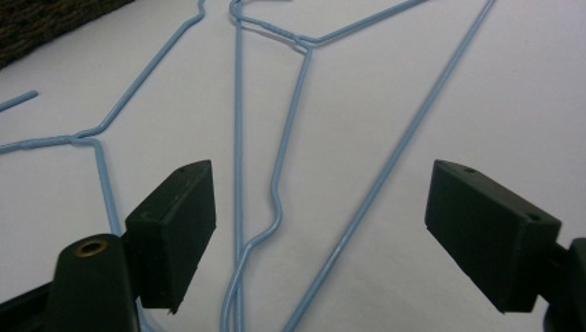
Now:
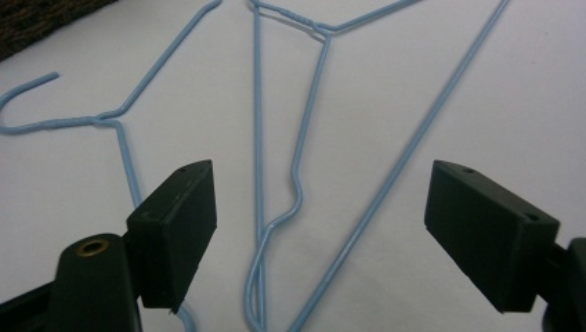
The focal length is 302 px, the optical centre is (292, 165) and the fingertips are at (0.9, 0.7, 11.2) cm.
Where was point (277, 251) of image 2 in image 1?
[256, 270]
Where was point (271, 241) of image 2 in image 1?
[250, 260]
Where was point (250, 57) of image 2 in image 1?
[232, 71]
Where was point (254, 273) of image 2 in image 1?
[233, 293]
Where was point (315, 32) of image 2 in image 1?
[297, 45]
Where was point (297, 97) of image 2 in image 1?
[278, 111]
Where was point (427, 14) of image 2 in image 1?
[408, 24]
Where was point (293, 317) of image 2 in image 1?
[280, 328]
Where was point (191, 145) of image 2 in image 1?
[170, 163]
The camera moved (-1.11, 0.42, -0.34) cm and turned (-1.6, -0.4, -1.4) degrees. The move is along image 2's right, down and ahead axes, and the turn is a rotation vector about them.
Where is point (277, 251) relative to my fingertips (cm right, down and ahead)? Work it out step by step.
Same point in image 1: (256, 270)
Lens distortion: small
Corrected for the turn = (256, 270) rotated by (1.6, 0.4, 1.4) degrees = (256, 260)
Parallax in x = 256 − 277 = -21 px
Pixels from centre = 256 − 292 = -36 px
Depth = (focal length × move right − pixels from centre × move ahead) ÷ parallax = (302 × (-1.11) − (-36) × (-0.34)) ÷ (-21) = (-335.22 − 12.24) ÷ (-21) = -347.46 ÷ (-21) = 16.5 cm
Right of the camera = (x − centre x) × depth ÷ focal length = (277 − 292) × 16.5 ÷ 302 = -0.8 cm
Down from the camera = (y − centre y) × depth ÷ focal length = (251 − 165) × 16.5 ÷ 302 = 4.7 cm
From the fingertips = (right, down, depth) − fingertips = (-0.8, 4.7, 16.5) − (0.9, 0.7, 11.2) = (-1.7, 4.0, 5.3) cm
Is that point where the fingertips would close? no
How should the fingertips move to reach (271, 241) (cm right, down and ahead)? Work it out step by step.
Same point in image 1: (250, 260)
Lens distortion: small
Corrected for the turn = (250, 260) rotated by (1.6, 0.4, 1.4) degrees = (250, 250)
Parallax in x = 250 − 271 = -21 px
Pixels from centre = 250 − 292 = -42 px
Depth = (focal length × move right − pixels from centre × move ahead) ÷ parallax = (302 × (-1.11) − (-42) × (-0.34)) ÷ (-21) = (-335.22 − 14.28) ÷ (-21) = -349.5 ÷ (-21) = 16.6 cm
Right of the camera = (x − centre x) × depth ÷ focal length = (271 − 292) × 16.6 ÷ 302 = -1.2 cm
Down from the camera = (y − centre y) × depth ÷ focal length = (241 − 165) × 16.6 ÷ 302 = 4.2 cm
From the fingertips = (right, down, depth) − fingertips = (-1.2, 4.2, 16.6) − (0.9, 0.7, 11.2) = (-2.1, 3.5, 5.4) cm
Is that point where the fingertips would close? no
